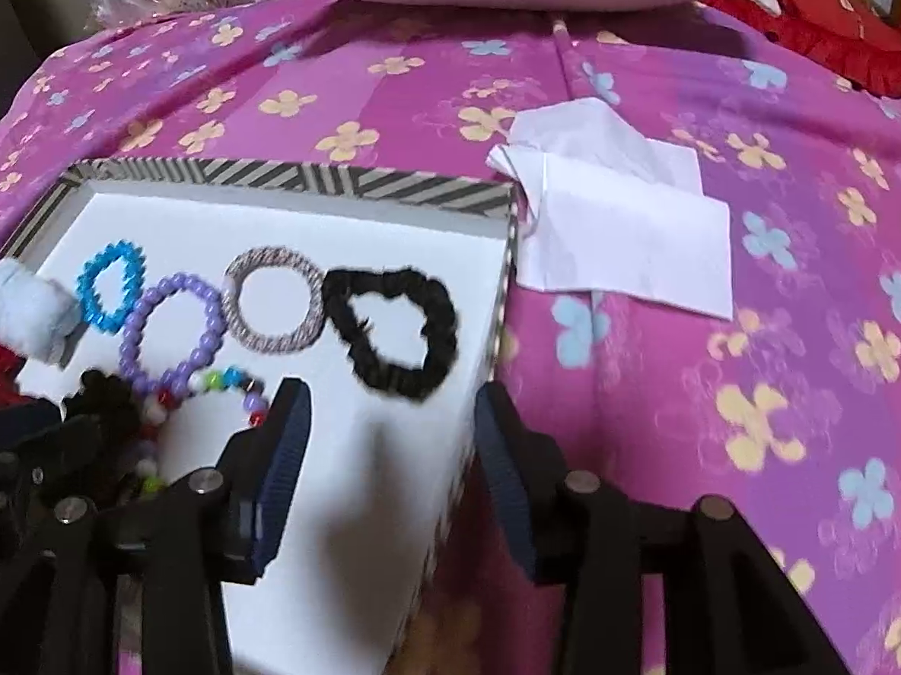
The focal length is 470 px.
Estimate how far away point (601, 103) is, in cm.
25.2
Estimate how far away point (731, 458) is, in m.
0.14
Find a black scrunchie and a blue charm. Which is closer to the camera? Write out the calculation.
Black scrunchie: at (342, 285), depth: about 21.2 cm
Blue charm: at (123, 251), depth: about 26.3 cm
Compare the depths: 21.2 < 26.3
Closer to the camera: black scrunchie
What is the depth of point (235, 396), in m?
0.20
